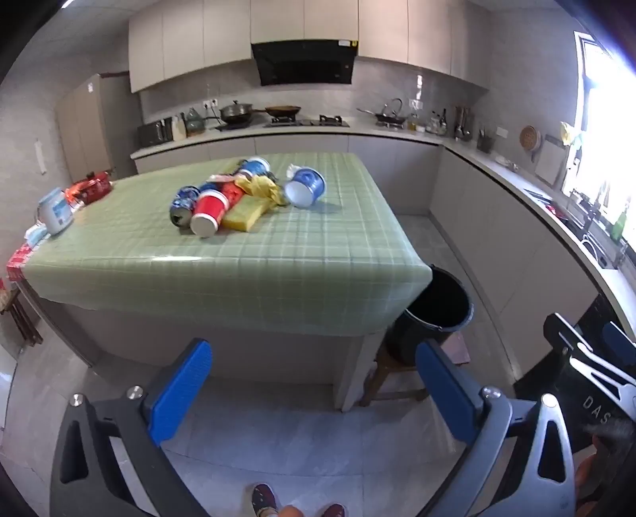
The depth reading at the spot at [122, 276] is 36.3 cm.
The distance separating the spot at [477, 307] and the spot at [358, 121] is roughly 194.1 cm.
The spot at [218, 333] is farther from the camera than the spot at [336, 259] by 38.0 cm.
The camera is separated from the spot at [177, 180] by 66.5 cm.
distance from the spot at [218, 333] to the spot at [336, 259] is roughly 55.8 cm
